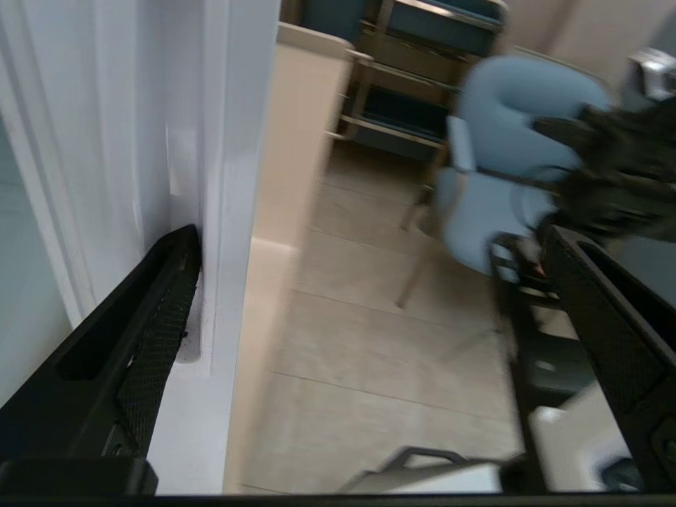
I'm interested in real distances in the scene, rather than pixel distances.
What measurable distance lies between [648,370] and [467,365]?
1632mm

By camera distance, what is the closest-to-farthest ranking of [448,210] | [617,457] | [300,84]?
[617,457] → [300,84] → [448,210]

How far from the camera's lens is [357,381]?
143.8 centimetres

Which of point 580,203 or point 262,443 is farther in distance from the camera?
point 262,443

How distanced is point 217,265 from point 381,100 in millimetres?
2156

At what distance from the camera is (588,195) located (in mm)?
562

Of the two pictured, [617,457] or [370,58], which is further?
[370,58]

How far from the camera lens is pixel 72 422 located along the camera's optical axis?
0.07m

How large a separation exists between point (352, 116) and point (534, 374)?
1686 mm

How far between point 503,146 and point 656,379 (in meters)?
1.65

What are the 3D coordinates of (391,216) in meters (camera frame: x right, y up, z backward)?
(0.244, 0.170, -2.078)

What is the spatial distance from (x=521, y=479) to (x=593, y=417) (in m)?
0.14

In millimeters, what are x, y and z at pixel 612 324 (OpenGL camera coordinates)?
(57, -15, -95)

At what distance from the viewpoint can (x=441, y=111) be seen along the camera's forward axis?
2250 millimetres

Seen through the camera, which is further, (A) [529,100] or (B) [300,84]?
(A) [529,100]

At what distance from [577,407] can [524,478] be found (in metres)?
0.12

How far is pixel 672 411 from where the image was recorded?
3.08 inches

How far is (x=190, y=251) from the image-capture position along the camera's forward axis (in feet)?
0.39

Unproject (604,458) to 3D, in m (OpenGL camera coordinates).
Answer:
(0.255, -0.196, -0.435)

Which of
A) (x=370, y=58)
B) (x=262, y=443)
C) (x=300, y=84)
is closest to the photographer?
(x=300, y=84)

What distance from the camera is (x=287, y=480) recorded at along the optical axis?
1.17 metres

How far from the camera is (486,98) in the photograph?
5.028 ft

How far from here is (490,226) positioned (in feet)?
4.80
